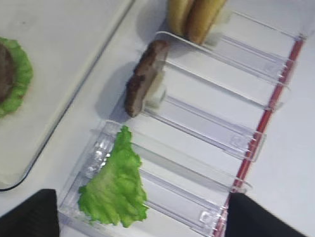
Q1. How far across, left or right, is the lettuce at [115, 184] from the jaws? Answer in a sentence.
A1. It's 3.0 cm to the left.

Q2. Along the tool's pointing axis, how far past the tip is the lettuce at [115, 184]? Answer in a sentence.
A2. I'd say 16.1 cm.

